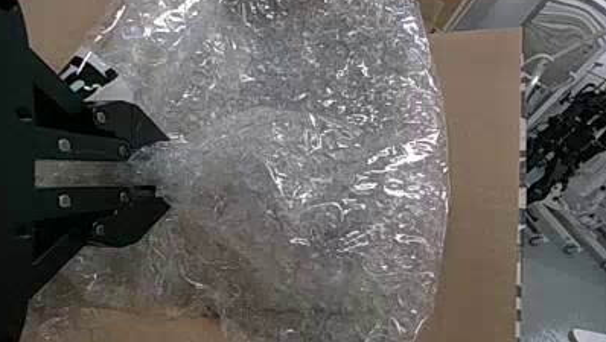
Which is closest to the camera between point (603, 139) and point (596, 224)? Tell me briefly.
Point (603, 139), it seems.
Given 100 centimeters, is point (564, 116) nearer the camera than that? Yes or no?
No.
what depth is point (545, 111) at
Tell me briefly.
About 348 centimeters.
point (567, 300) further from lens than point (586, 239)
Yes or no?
No.
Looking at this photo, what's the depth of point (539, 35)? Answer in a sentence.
That's 470 centimeters.
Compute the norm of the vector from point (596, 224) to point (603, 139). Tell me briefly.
Just about 197 centimeters.
